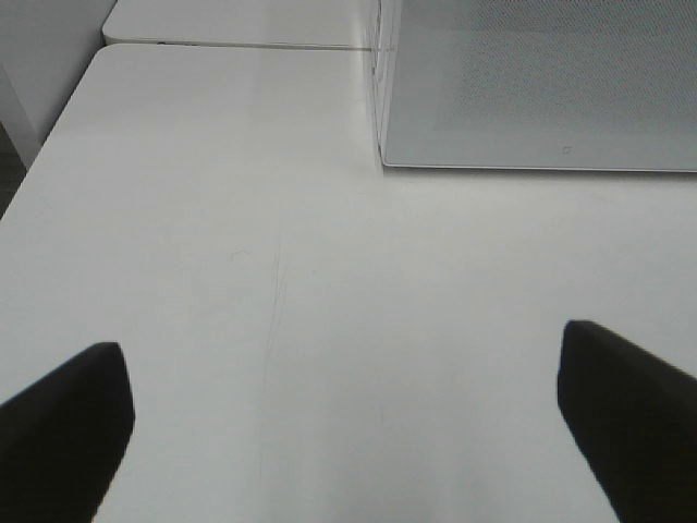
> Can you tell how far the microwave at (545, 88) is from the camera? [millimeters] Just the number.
460
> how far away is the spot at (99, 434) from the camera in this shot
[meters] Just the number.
0.106
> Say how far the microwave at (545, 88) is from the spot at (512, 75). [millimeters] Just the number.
35
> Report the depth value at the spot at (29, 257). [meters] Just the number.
0.461
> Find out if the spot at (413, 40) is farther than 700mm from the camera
no
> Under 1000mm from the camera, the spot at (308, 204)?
yes
